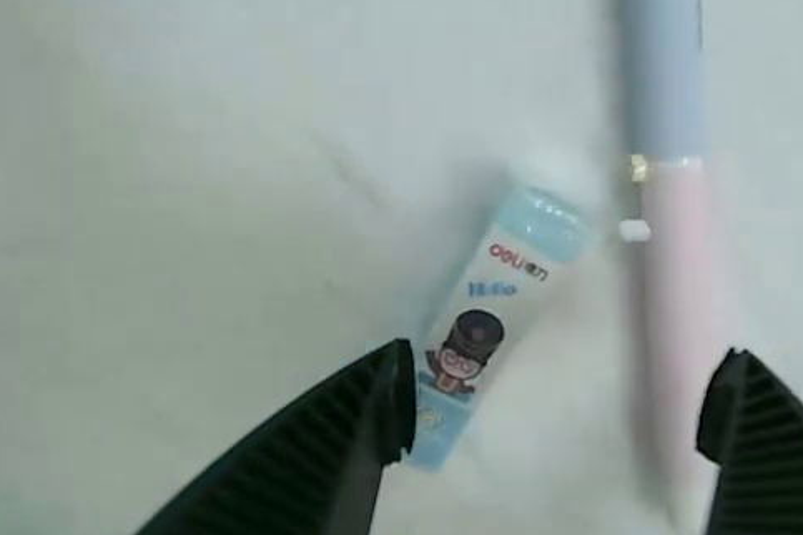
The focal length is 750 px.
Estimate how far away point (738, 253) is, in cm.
14.4
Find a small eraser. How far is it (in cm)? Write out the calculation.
Location: (536, 235)
Edges: (444, 303), (511, 347)
Apparent size = √((511 − 444)² + (347 − 303)²) = 80 px
Real size ≈ 1.6 cm
Depth = focal length × real size ÷ apparent size = 750 × 1.6 ÷ 80 = 15.0 cm
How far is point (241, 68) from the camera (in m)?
0.14
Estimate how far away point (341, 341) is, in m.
0.16
